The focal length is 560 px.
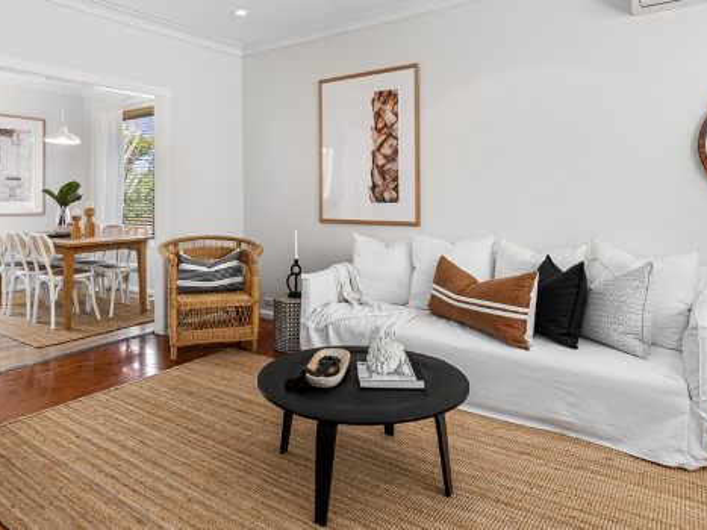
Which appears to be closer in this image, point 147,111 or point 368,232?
point 368,232

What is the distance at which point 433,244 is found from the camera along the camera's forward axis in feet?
12.7

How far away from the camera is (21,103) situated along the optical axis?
6.40 m

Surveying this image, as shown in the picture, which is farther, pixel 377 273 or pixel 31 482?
pixel 377 273

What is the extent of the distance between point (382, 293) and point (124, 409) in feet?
6.15

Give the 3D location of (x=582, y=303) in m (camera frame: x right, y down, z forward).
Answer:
(1.17, 0.20, 2.98)

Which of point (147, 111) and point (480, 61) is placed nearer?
point (480, 61)

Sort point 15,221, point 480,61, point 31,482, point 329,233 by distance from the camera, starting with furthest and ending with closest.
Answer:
1. point 15,221
2. point 329,233
3. point 480,61
4. point 31,482

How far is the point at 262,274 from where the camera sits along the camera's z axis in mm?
5138

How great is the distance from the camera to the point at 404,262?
3.97 m

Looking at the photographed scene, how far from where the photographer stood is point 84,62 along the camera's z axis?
3.79 meters

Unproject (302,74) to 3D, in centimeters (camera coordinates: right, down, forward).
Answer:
(-45, -162, 471)

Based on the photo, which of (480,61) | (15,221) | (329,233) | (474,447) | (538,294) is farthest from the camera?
(15,221)

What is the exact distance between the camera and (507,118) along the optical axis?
3.78 meters

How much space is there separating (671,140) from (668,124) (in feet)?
0.29

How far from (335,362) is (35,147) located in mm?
6015

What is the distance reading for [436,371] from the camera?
2.39 m

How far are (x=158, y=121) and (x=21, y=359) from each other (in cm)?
210

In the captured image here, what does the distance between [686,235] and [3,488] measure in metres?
3.58

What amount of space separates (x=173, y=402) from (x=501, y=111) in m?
2.78

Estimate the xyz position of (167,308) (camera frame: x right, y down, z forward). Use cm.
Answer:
(-156, 36, 455)

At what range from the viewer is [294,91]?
15.6 feet

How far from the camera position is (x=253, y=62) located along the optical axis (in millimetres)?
5004
